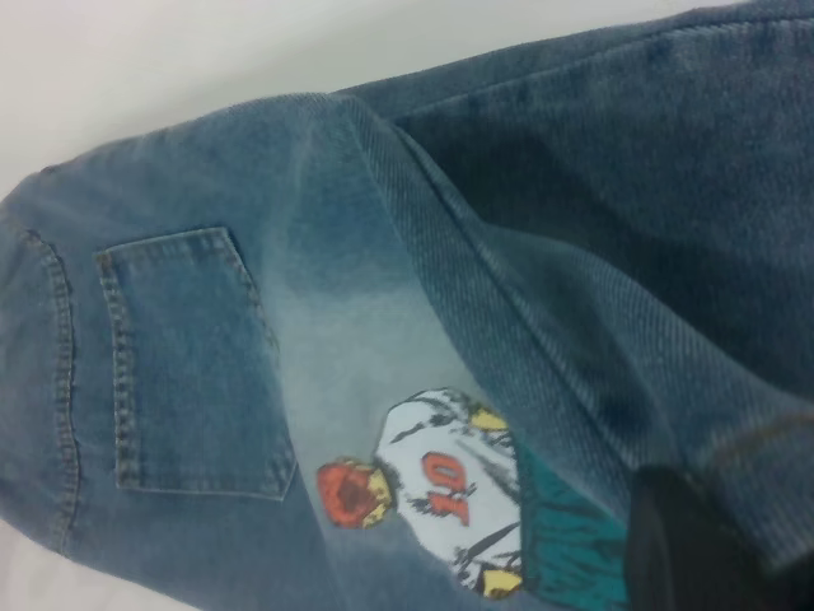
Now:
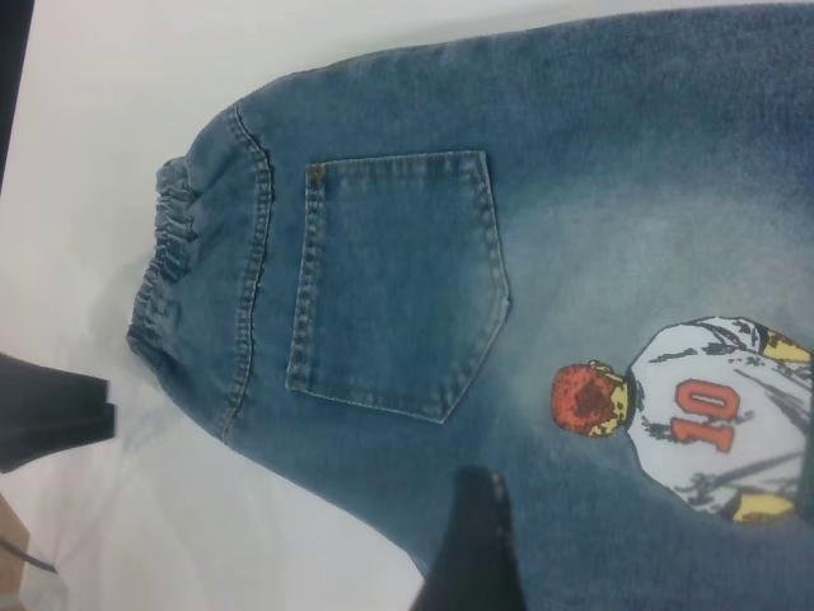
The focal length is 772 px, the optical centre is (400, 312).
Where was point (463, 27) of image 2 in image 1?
[238, 91]
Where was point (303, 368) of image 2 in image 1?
[131, 464]
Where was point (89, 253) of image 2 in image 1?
out of view
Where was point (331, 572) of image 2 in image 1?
out of view
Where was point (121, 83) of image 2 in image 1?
out of view
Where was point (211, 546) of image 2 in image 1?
out of view
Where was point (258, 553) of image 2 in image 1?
out of view
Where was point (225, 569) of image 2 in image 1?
out of view
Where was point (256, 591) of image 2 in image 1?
out of view
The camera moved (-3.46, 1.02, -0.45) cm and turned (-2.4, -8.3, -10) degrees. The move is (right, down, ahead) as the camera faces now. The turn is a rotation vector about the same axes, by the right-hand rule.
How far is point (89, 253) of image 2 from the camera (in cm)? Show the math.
Same point in image 1: out of view, so can't triangulate
Estimated depth ~ 64.9 cm
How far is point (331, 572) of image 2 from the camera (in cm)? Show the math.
Same point in image 1: out of view, so can't triangulate
Estimated depth ~ 41.7 cm
